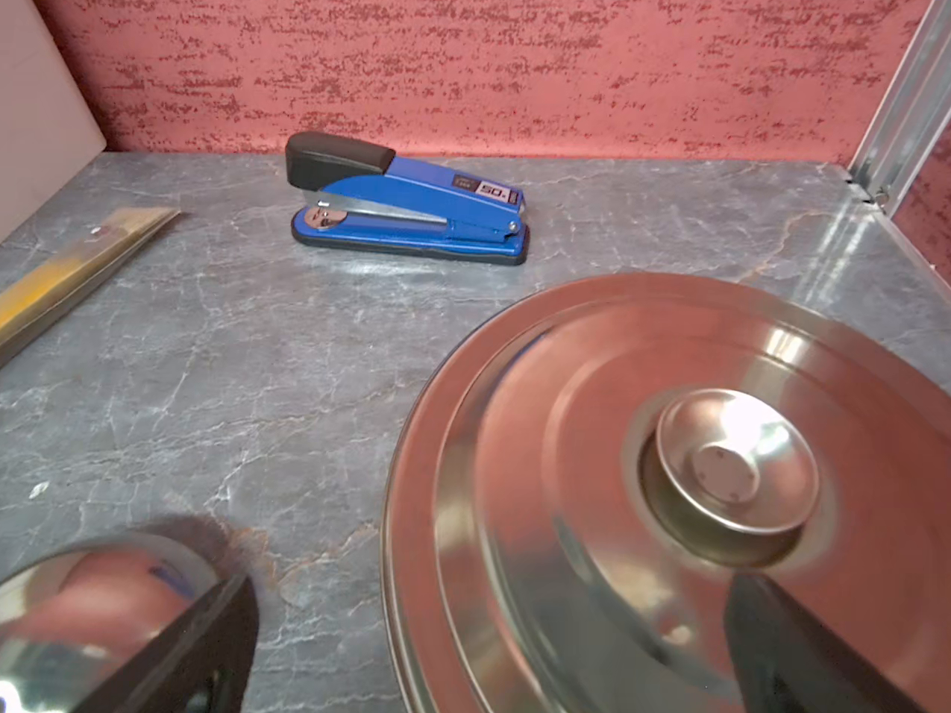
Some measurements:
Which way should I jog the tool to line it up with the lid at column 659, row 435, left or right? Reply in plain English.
I'm going with right.

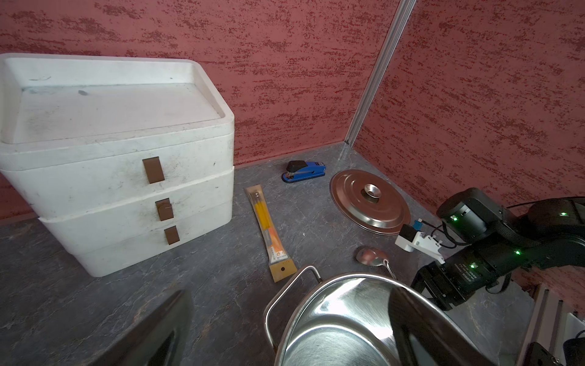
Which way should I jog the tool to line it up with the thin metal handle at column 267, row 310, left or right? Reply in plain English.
I'm going with left.

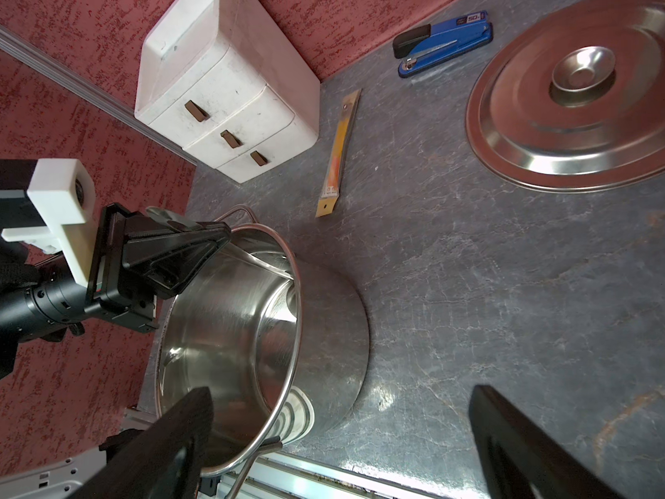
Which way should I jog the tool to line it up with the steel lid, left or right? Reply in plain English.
I'm going with right.

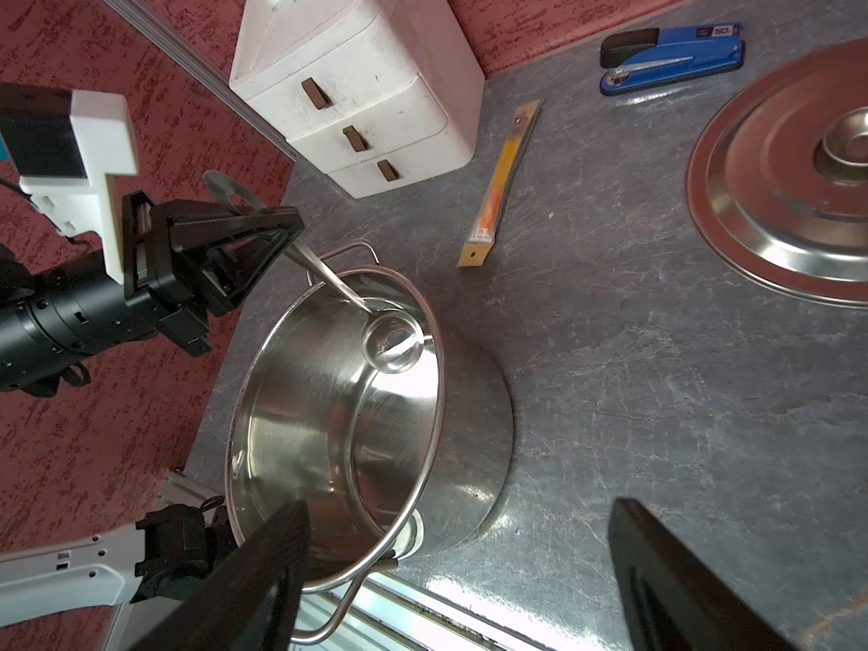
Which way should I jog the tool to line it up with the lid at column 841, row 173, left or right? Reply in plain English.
I'm going with right.

